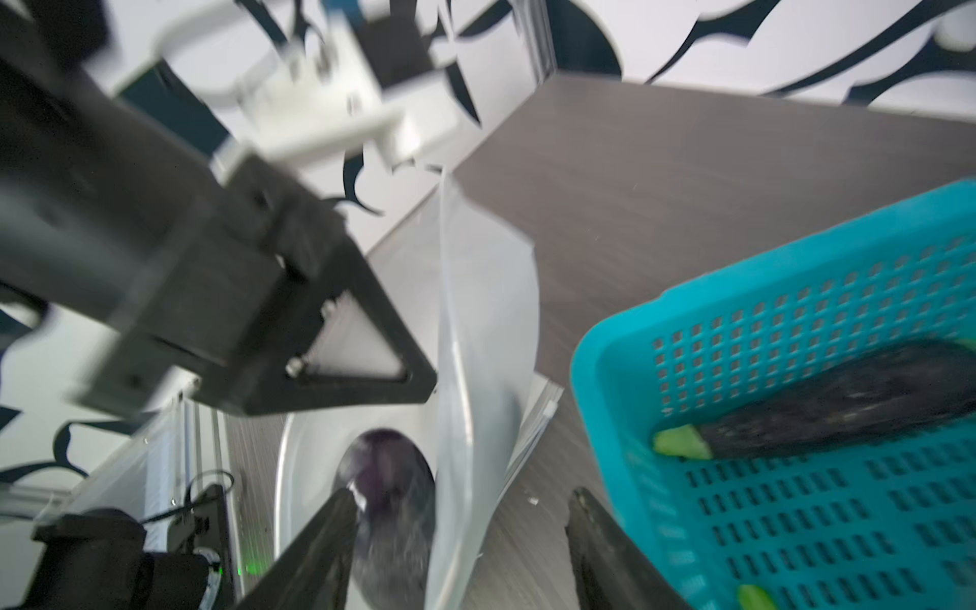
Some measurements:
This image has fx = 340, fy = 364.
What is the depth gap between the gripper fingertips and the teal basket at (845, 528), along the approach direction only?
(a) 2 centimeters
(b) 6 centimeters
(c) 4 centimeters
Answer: b
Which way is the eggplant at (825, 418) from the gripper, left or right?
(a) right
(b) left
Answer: a
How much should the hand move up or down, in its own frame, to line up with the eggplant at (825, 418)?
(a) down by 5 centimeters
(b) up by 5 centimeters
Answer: a
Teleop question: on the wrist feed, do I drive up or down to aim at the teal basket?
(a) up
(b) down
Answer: b
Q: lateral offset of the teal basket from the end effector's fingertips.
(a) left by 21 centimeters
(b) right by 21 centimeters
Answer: b
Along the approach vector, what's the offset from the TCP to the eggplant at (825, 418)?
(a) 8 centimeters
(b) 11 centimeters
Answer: a
